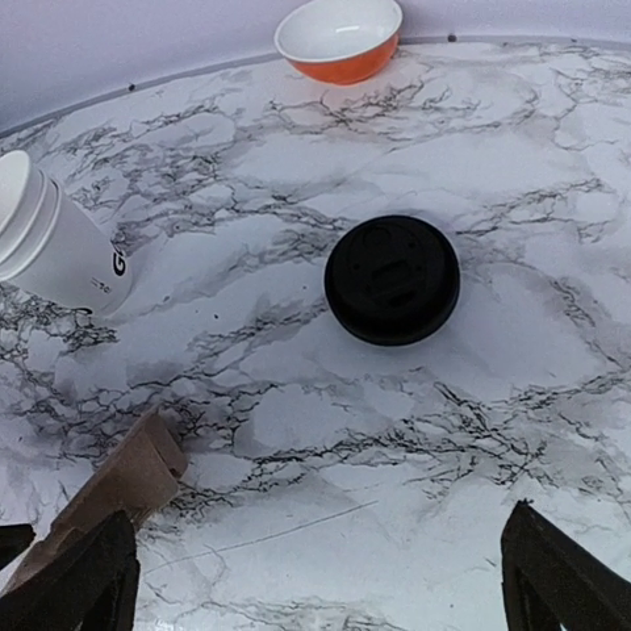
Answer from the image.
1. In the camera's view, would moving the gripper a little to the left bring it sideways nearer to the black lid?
no
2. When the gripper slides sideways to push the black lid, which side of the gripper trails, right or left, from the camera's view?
left
